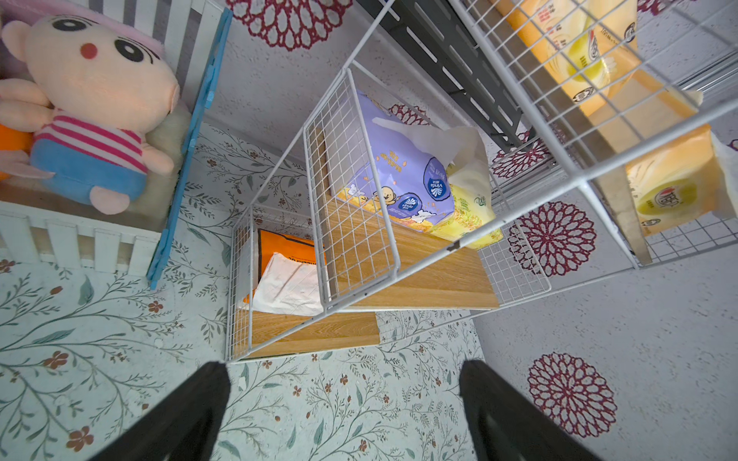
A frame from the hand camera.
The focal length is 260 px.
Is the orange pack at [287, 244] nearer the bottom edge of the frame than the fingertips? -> no
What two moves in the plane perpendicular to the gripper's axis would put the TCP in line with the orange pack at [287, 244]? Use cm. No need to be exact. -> left by 10, down by 11
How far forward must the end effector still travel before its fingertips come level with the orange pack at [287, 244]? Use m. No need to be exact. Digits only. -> 0.28
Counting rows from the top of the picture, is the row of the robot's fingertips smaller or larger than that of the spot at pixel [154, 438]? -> smaller
